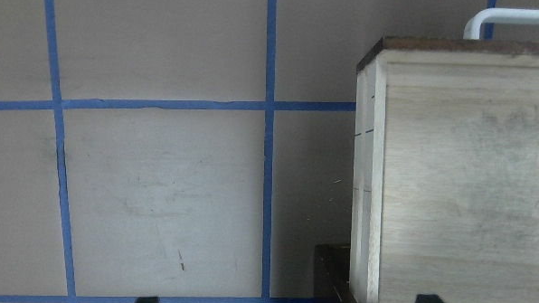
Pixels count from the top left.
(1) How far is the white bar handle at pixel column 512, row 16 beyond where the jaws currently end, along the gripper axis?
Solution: That'd be 8.5 in.
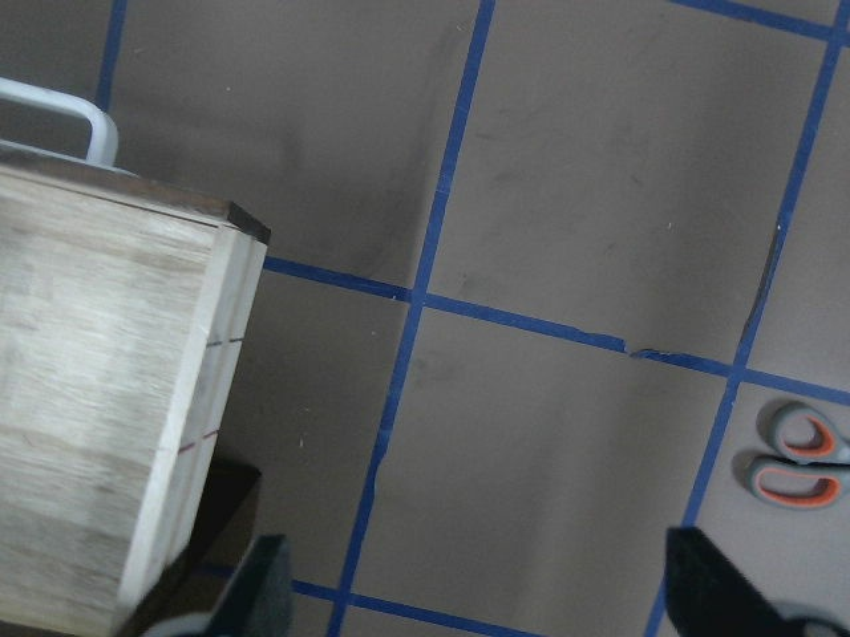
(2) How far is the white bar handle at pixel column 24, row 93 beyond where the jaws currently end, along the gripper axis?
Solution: That'd be 6.1 in.
